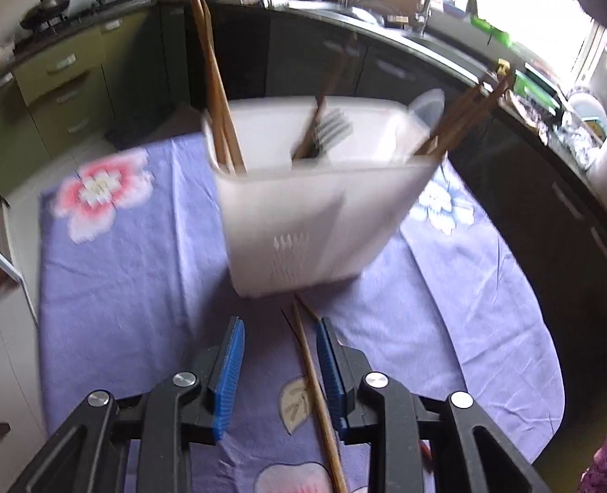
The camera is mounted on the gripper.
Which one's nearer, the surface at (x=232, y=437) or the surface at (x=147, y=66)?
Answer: The surface at (x=232, y=437) is closer to the camera.
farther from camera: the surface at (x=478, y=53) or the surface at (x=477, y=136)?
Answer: The surface at (x=478, y=53) sits farther back.
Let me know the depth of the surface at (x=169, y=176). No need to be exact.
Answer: Depth: 13 inches.
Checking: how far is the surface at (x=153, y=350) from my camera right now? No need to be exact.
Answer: Approximately 9 inches.
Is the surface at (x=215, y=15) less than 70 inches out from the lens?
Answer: Yes.
